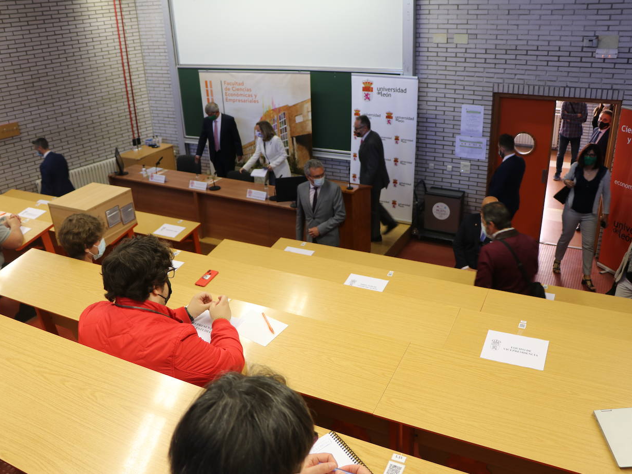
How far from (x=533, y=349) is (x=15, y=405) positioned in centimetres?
240

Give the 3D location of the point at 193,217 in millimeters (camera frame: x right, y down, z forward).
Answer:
(-1801, -285, 7950)

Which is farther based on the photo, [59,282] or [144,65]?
[144,65]

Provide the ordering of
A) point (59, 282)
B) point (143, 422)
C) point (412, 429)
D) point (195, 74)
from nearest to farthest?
point (143, 422) < point (412, 429) < point (59, 282) < point (195, 74)

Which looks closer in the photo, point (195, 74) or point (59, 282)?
point (59, 282)

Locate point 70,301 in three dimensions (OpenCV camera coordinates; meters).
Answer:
(-1.53, 0.40, 3.36)

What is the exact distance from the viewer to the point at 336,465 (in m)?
1.71

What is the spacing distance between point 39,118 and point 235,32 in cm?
341

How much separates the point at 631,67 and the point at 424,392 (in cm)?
554

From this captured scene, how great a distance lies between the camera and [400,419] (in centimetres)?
223

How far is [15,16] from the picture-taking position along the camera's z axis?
8.01 m

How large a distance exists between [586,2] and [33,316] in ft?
23.0

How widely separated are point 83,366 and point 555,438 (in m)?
1.92

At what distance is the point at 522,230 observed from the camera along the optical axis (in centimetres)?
776

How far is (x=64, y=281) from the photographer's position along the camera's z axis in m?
3.62

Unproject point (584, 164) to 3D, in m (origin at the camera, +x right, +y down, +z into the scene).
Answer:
(2.96, -0.80, 6.01)

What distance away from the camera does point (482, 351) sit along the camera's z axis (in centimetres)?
289

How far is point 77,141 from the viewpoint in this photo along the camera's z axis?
30.3 feet

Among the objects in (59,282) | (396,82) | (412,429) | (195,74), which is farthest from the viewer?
(195,74)

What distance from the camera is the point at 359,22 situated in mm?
7665

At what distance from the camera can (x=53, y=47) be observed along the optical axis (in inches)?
338

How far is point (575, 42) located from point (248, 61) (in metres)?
4.85

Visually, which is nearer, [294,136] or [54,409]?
[54,409]
